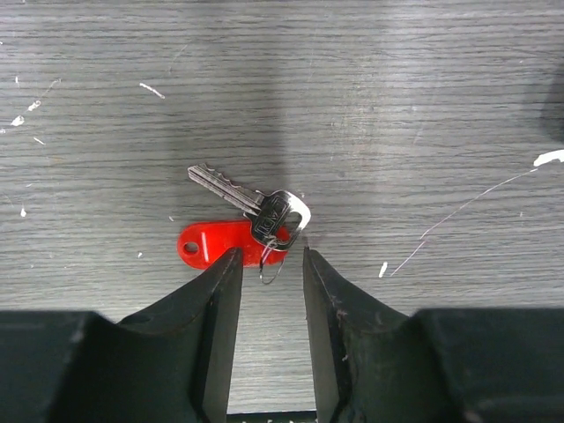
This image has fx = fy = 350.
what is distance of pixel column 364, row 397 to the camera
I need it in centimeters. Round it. 6 cm
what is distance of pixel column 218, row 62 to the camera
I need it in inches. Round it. 5 in
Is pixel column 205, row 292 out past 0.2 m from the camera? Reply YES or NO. NO
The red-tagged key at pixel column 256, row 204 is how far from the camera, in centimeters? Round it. 14 cm
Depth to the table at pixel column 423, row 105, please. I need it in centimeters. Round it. 13 cm
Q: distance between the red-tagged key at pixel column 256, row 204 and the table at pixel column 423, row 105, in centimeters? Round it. 8 cm
